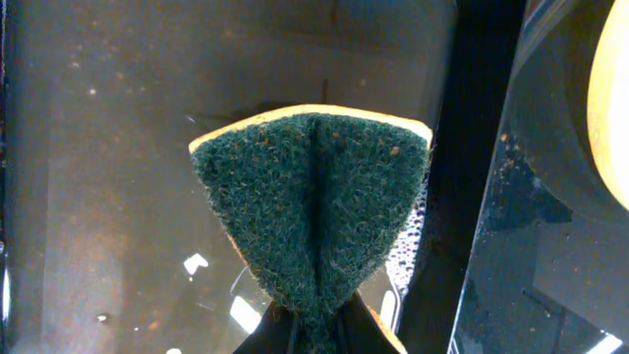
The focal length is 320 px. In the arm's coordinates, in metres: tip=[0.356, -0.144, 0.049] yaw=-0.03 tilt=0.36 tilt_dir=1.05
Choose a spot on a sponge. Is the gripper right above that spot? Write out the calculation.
Sponge: at (314, 198)
Going straight down, the gripper lands at: (313, 290)
Offset right in the picture ≈ -0.002 m
Offset up in the picture ≈ 0.032 m
Picture right, in the arm's axes = (cos(yaw), sin(yaw)) = (cos(-0.03), sin(-0.03)) = (1.000, -0.030)
Picture up, in the arm's axes = (-sin(yaw), cos(yaw)) = (0.030, 1.000)
Move = offset right × picture right + offset up × picture up = -0.002 × (1.000, -0.030) + 0.032 × (0.030, 1.000) = (-0.001, 0.032) m
Target = tip + move = (0.356, -0.144) + (-0.001, 0.032) = (0.355, -0.112) m
Length of the move = √((-0.001)² + 0.032²) = 0.032 m
Lined up (within 0.02 m)? 0.032 ≥ 0.02, so no
